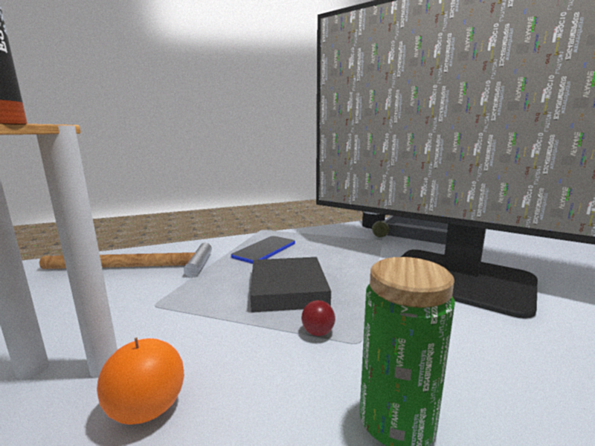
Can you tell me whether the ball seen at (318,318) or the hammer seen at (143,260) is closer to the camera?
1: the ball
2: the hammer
1
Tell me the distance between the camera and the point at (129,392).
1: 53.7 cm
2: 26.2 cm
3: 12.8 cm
2
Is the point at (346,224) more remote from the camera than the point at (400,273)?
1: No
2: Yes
2
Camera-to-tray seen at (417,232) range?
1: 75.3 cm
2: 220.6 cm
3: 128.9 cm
1
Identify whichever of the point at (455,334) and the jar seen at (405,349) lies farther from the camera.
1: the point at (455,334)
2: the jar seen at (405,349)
1
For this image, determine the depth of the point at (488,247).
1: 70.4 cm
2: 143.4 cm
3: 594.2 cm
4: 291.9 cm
1
